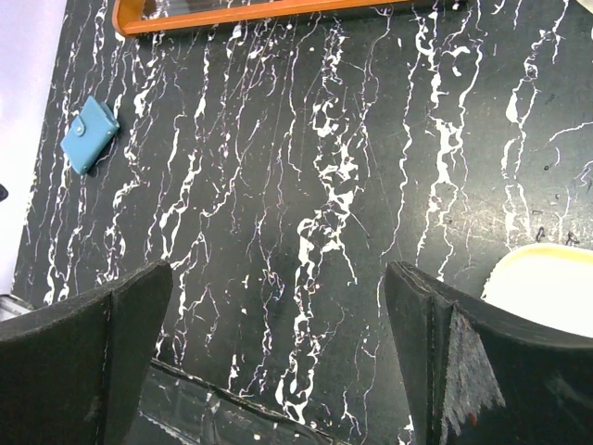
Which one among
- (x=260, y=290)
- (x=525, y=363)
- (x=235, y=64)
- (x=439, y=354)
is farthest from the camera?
(x=235, y=64)

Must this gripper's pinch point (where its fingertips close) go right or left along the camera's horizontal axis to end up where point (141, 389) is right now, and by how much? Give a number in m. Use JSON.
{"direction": "left", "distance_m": 0.041}

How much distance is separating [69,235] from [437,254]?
0.568m

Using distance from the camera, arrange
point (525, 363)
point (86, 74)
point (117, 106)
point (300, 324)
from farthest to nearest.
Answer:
point (86, 74)
point (117, 106)
point (300, 324)
point (525, 363)

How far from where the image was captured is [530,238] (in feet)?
1.003

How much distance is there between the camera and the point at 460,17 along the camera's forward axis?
0.351m

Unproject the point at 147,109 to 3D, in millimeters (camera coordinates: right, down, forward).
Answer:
(-223, -173, 540)

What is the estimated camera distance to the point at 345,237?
1.247 ft

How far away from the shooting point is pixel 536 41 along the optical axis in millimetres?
319

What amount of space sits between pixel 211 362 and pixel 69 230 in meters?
0.353

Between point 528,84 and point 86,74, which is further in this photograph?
point 86,74

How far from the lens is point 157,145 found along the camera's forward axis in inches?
20.58

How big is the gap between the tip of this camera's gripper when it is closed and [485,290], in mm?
242

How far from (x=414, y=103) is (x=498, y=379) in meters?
0.340

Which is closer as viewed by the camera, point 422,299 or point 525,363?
point 525,363

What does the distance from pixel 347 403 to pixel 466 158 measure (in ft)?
0.863

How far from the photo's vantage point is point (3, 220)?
65.0cm

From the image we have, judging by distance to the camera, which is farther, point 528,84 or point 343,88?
point 343,88

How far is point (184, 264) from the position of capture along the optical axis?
0.474 m

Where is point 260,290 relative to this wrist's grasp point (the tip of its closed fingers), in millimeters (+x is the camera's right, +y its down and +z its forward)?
(-34, 57, 269)

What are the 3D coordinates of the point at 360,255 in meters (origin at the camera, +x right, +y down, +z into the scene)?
(0.065, 0.030, 0.370)

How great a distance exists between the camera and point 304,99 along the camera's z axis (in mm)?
420

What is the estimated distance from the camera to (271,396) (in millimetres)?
399

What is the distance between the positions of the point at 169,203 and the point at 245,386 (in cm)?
25.7

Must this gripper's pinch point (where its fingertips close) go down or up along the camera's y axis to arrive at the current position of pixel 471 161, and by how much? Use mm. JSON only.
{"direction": "up", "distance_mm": 76}

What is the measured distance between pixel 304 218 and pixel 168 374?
0.275 meters

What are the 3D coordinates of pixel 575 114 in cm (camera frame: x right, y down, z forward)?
(23.3, -9.3, 30.1)
